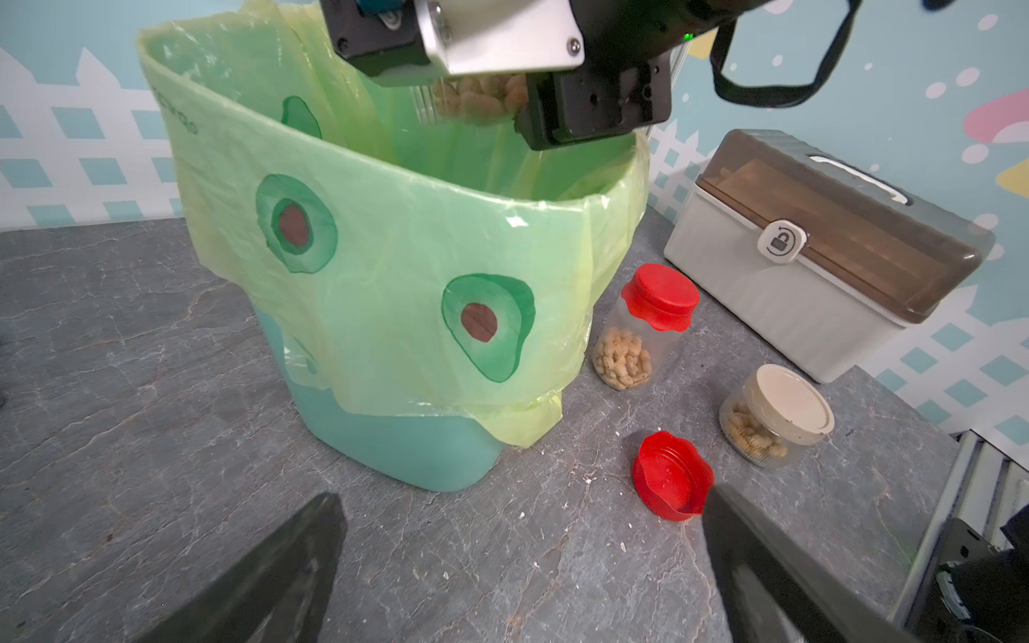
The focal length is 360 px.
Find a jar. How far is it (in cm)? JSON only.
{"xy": [777, 416], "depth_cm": 35.2}
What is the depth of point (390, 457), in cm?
26.9
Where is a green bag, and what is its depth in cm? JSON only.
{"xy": [426, 248], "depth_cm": 12.3}
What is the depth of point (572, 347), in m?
0.165
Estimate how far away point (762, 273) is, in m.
0.529
